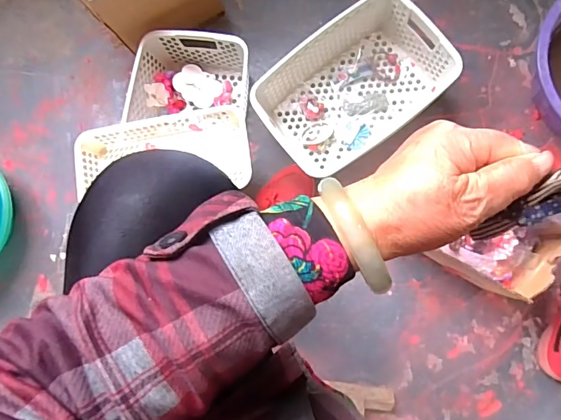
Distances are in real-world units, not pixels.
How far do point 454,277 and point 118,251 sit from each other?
59.5 cm

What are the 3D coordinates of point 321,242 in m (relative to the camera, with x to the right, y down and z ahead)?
(0.022, 0.017, 0.230)

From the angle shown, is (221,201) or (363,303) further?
(363,303)

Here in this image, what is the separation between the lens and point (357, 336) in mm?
718

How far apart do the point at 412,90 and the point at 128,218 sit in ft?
1.984

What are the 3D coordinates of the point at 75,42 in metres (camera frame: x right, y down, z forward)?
(-0.407, -0.334, 0.839)

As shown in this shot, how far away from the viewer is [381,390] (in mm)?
688

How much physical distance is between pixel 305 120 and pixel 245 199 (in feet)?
1.729

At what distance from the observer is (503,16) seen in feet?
2.463

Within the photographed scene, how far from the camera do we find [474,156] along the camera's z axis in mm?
230

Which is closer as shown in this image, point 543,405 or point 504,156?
point 504,156

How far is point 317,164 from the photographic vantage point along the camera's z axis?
2.437 feet

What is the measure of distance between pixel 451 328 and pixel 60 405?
0.630 metres

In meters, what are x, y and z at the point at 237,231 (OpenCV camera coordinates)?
(-0.024, 0.012, 0.241)

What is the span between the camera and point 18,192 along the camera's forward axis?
32.52 inches

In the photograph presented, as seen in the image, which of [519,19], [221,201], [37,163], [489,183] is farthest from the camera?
[37,163]

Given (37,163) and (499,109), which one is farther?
(37,163)

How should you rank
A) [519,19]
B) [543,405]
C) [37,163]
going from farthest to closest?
1. [37,163]
2. [519,19]
3. [543,405]

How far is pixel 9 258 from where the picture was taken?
83.2 cm

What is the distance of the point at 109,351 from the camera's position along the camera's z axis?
22.5 centimetres

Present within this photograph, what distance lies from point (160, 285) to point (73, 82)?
755 mm

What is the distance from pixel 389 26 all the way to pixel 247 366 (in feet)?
2.193

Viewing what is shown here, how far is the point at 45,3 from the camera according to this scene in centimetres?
84.1
